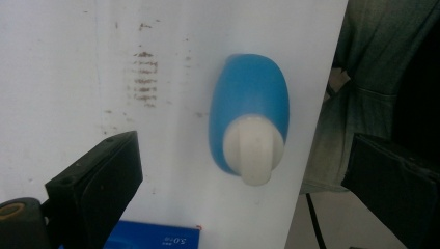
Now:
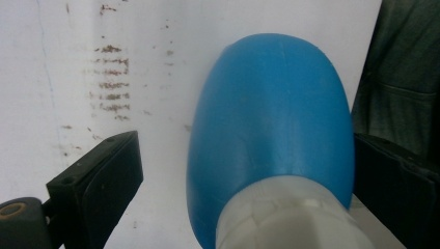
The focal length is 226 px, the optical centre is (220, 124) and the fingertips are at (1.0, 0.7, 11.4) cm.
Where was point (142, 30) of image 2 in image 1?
[169, 42]
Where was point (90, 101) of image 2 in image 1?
[127, 92]
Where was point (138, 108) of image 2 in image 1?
[162, 98]
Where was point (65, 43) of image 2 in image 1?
[113, 49]
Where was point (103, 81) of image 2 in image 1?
[137, 78]
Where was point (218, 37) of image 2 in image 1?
[224, 48]
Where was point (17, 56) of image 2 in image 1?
[77, 58]
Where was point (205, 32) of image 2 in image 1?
[215, 44]
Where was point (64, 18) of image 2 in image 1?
[113, 32]
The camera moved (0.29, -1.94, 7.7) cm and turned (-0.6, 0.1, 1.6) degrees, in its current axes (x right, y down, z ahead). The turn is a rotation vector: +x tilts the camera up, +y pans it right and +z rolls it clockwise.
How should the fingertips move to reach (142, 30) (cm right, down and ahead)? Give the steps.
Match in image 1: (169, 42)
Lens distortion: small
Corrected for the turn = (169, 42) rotated by (0.6, -0.1, -1.6) degrees = (166, 41)
Shift in x = 166 - 142 = 24 px
Pixels from centre = 166 - 220 = -54 px
Depth = (focal length · move right - pixels from centre · move ahead) / shift = (226 · 0.29 - (-54) · 7.7) / 24 = (65.54 - (-415.8)) / 24 = 481.34 / 24 = 20.1 cm
Right of the camera = (x - centre x) · depth / focal length = (142 - 220) · 20.1 / 226 = -6.9 cm
Down from the camera = (y - centre y) · depth / focal length = (30 - 124) · 20.1 / 226 = -8.4 cm
From the fingertips = (right, down, depth) - fingertips = (-6.9, -8.4, 20.1) - (1.0, 0.7, 11.4) = (-7.9, -9.1, 8.7) cm
Would closing now pinch that exact spot? no
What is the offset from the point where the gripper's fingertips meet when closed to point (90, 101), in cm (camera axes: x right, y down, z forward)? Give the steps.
Match in image 1: (127, 92)
Lens distortion: small
Corrected for the turn = (127, 92) rotated by (0.6, -0.1, -1.6) degrees = (126, 92)
Shift in x = 126 - 90 = 36 px
Pixels from centre = 126 - 220 = -94 px
Depth = (focal length · move right - pixels from centre · move ahead) / shift = (226 · 0.29 - (-94) · 7.7) / 36 = (65.54 - (-723.8)) / 36 = 789.34 / 36 = 21.9 cm
Right of the camera = (x - centre x) · depth / focal length = (90 - 220) · 21.9 / 226 = -12.6 cm
Down from the camera = (y - centre y) · depth / focal length = (101 - 124) · 21.9 / 226 = -2.2 cm
From the fingertips = (right, down, depth) - fingertips = (-12.6, -2.2, 21.9) - (1.0, 0.7, 11.4) = (-13.6, -2.9, 10.5) cm
Would closing now pinch that exact spot? no
